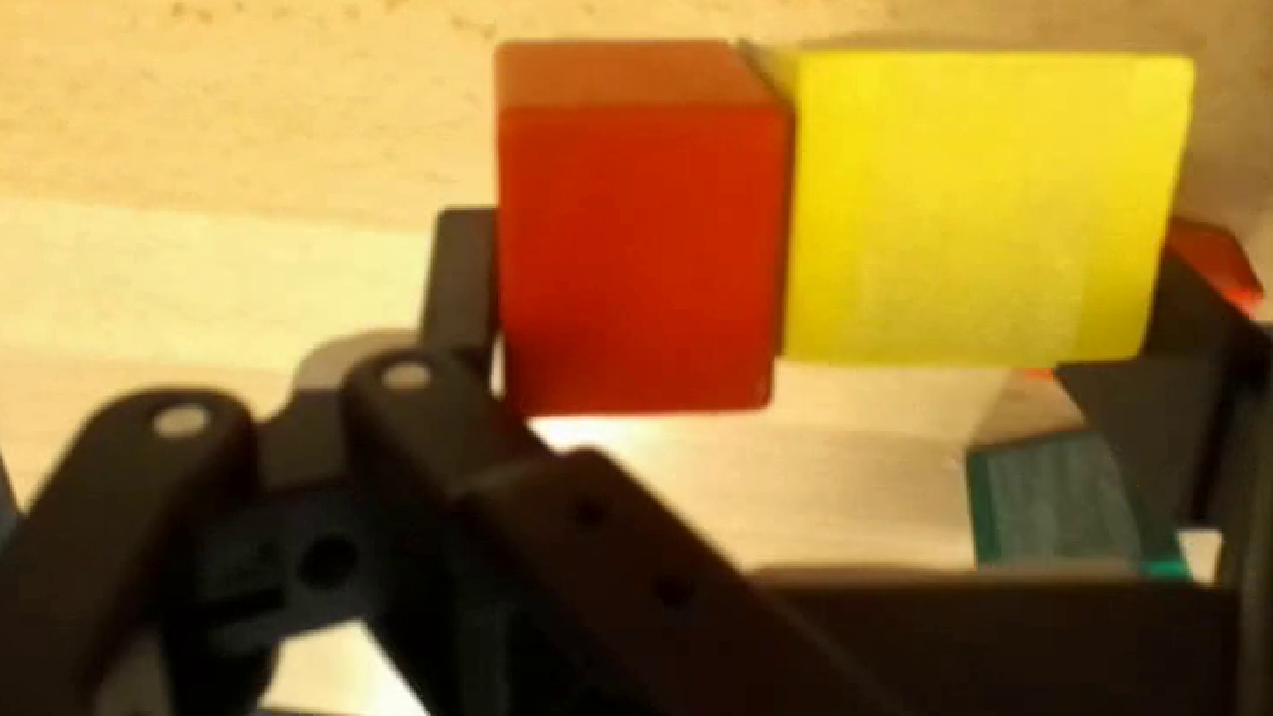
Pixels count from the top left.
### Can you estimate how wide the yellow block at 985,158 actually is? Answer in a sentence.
The span of the yellow block at 985,158 from edge to edge is 39 mm.

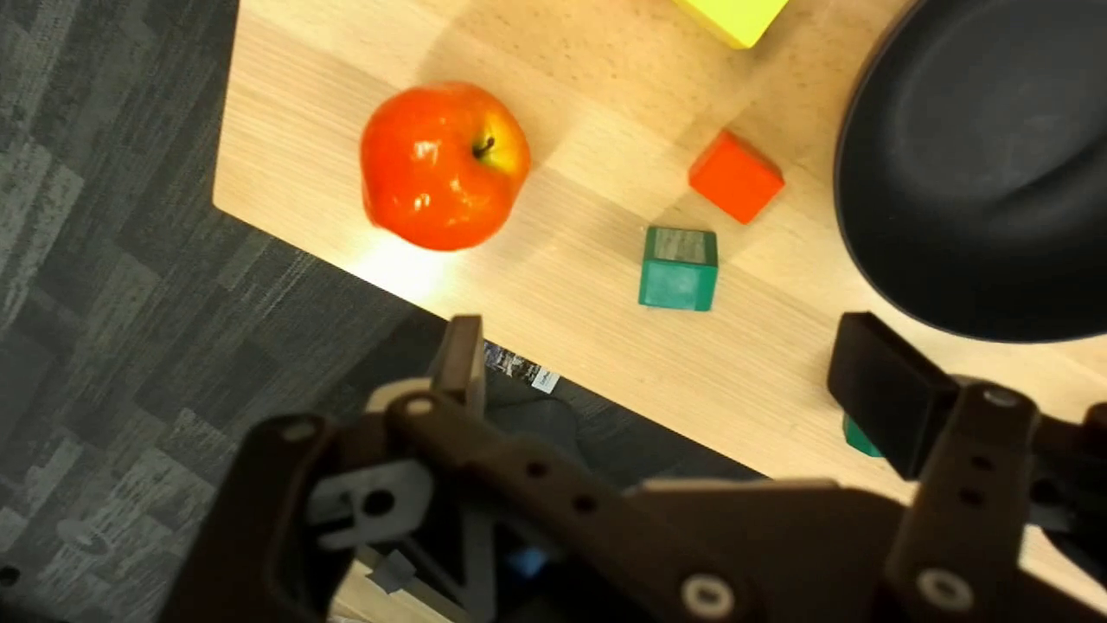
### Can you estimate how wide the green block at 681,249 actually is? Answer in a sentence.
The span of the green block at 681,249 from edge to edge is 36 mm.

